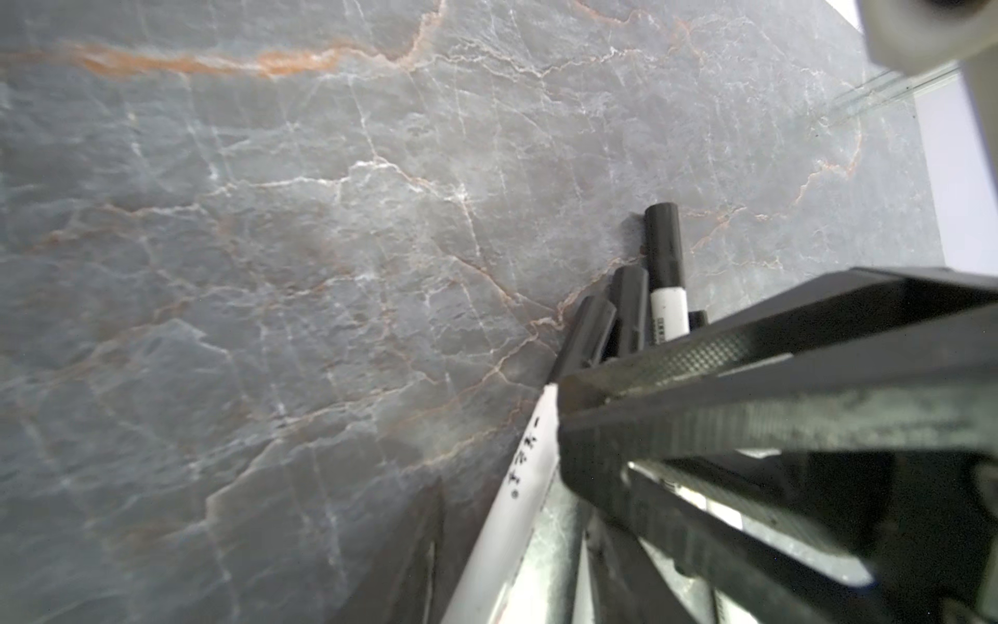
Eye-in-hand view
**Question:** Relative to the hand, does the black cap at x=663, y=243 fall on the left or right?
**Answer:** right

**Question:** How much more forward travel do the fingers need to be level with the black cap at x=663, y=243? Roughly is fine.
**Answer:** 8 cm

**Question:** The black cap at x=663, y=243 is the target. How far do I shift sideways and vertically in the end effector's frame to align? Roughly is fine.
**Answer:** right 7 cm; up 4 cm

